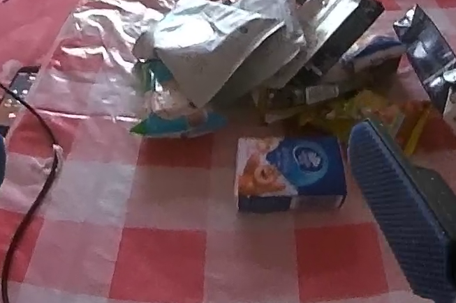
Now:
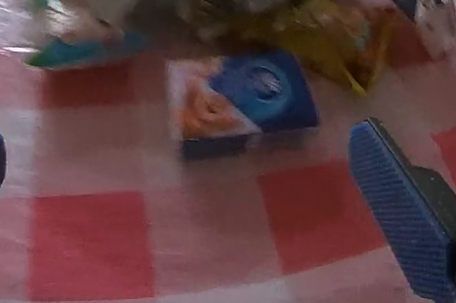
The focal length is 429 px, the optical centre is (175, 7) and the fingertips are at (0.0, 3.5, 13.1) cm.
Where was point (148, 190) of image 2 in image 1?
[209, 230]
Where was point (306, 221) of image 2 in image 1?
[326, 266]
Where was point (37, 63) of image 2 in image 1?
[138, 130]
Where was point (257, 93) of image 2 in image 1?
[300, 166]
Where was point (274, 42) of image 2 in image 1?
[324, 127]
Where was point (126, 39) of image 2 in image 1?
[208, 119]
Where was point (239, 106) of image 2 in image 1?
[285, 174]
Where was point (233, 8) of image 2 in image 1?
[294, 100]
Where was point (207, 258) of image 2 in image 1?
[244, 283]
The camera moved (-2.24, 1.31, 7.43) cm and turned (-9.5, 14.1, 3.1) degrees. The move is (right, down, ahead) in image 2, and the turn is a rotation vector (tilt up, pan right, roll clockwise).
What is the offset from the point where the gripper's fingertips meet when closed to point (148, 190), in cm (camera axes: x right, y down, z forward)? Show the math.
Same point in image 1: (209, 230)
Lens distortion: too large to triangulate
Estimated depth ≈ 19.5 cm
Right of the camera ≈ -1.3 cm
Down from the camera ≈ 8.9 cm
Offset = (right, down, depth) − fingertips = (-1.3, 8.9, 19.5) − (0.0, 3.5, 13.1) = (-1.3, 5.4, 6.4) cm
Would the fingertips close on that exact spot? no
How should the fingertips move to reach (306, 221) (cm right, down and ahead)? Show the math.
Same point in image 1: (326, 266)
Lens distortion: too large to triangulate
Estimated depth ≈ 18.1 cm
Right of the camera ≈ 6.3 cm
Down from the camera ≈ 10.4 cm
Offset = (right, down, depth) − fingertips = (6.3, 10.4, 18.1) − (0.0, 3.5, 13.1) = (6.3, 6.9, 5.0) cm
Would the fingertips close on that exact spot? no
